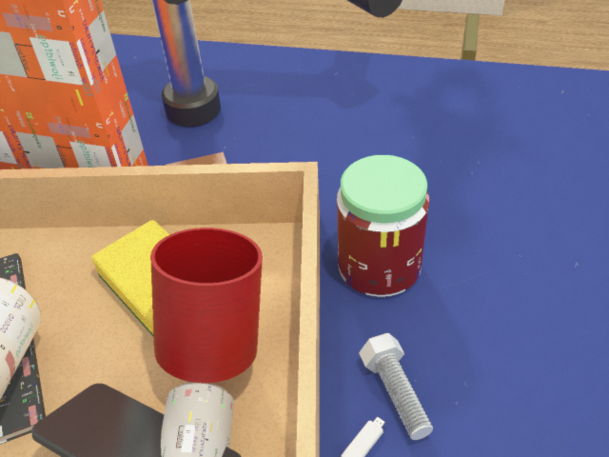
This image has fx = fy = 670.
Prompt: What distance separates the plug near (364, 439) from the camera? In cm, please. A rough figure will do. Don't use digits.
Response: Fifty-three centimetres

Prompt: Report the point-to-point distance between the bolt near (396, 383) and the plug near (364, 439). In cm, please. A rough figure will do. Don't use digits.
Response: Five centimetres

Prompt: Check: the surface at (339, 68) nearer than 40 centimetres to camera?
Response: No

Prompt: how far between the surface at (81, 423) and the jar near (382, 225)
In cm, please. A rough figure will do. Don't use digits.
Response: Twenty-eight centimetres

